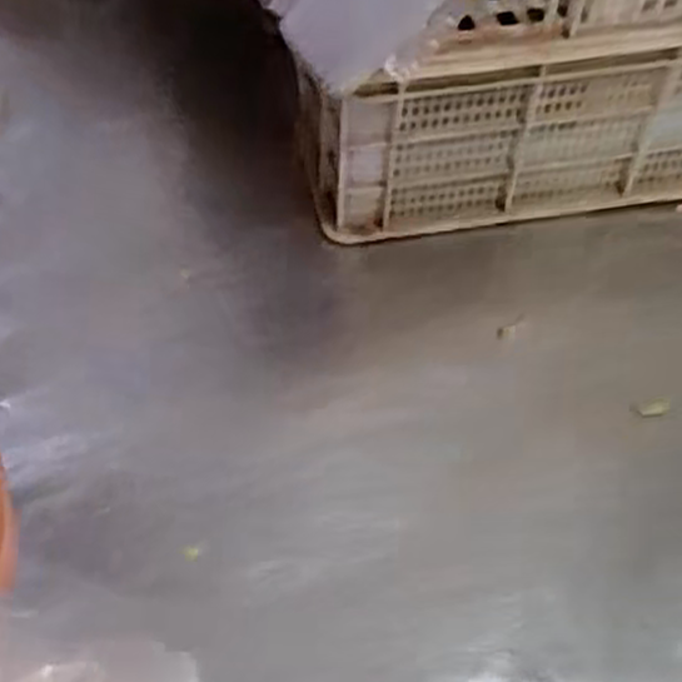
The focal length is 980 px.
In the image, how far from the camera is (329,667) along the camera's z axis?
0.572m

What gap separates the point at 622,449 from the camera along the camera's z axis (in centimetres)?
70.2

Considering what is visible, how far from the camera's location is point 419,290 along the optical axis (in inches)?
30.46

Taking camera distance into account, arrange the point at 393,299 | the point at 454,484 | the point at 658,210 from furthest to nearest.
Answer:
the point at 658,210 > the point at 393,299 > the point at 454,484

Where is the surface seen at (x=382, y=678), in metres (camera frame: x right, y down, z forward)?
(0.026, 0.206, 0.573)

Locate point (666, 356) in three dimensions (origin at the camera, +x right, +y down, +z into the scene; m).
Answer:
(0.245, 0.015, 0.758)

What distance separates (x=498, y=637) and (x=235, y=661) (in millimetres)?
168

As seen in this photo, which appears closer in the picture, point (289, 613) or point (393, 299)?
point (289, 613)

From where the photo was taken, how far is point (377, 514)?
649 millimetres

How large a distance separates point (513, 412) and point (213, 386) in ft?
0.712

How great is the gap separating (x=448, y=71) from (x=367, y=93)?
55 mm

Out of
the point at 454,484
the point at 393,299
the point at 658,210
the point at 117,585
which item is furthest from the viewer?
the point at 658,210

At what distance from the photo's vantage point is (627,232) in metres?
0.839

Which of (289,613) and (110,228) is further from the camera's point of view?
(110,228)

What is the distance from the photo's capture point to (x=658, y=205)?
0.848 meters

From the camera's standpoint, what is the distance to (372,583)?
24.23 inches

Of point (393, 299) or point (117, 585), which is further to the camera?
point (393, 299)

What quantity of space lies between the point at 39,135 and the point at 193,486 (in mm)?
348

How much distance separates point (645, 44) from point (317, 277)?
0.273 meters

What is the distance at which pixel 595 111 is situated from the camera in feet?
2.499

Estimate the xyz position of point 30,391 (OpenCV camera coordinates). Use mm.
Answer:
(-216, 36, 674)

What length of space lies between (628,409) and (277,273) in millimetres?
283

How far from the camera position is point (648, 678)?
58.8cm
